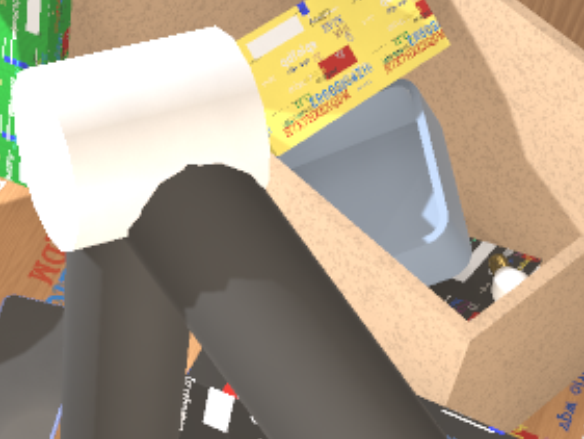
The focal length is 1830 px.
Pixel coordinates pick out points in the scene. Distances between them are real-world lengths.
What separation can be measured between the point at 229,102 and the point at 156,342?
0.513ft

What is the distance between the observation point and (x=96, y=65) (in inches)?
34.14

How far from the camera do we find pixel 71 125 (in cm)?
84.2

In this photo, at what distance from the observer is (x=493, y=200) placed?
4.802 feet

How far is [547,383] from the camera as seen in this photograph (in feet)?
4.450

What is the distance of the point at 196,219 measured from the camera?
2.820ft

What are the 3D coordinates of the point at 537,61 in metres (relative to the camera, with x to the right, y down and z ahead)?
(0.179, -0.115, 1.349)

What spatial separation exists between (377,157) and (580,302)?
21.1 centimetres

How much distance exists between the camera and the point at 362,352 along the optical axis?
2.830 ft

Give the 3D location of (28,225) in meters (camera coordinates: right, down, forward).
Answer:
(-0.207, 0.005, 1.430)

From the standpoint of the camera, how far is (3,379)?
1324 millimetres

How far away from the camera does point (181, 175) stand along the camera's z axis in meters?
0.862
